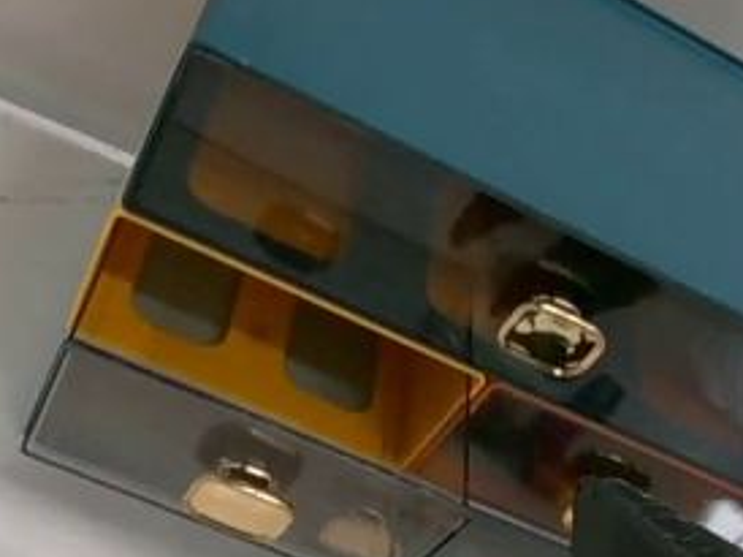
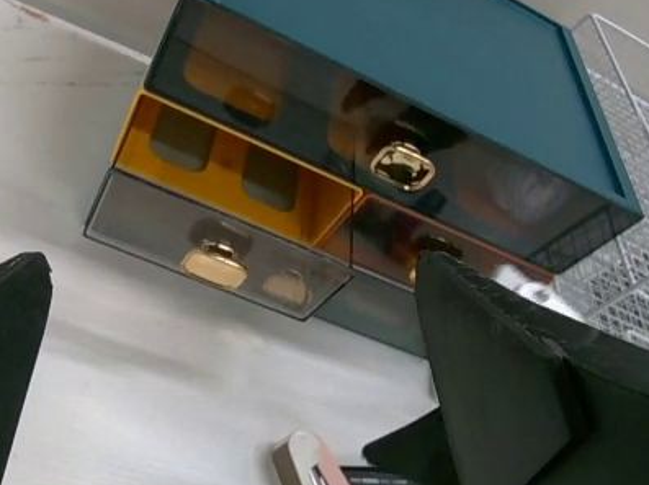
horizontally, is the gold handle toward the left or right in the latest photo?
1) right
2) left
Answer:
2
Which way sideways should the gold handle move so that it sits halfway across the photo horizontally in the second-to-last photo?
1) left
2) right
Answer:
2
